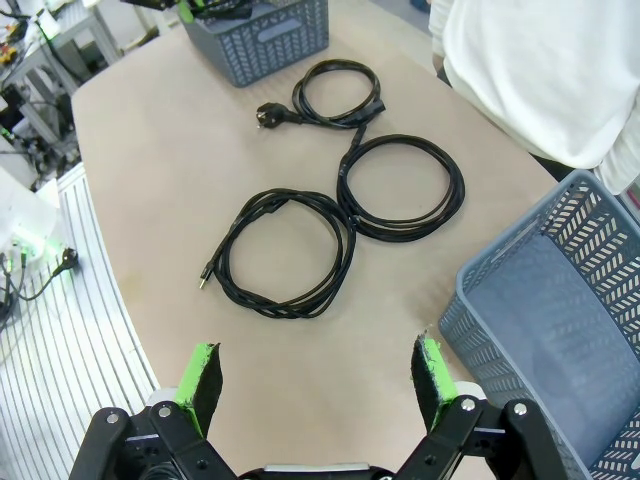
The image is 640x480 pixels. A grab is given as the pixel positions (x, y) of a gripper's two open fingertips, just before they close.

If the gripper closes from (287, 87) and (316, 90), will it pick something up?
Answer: Yes

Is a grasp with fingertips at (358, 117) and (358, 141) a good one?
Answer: No

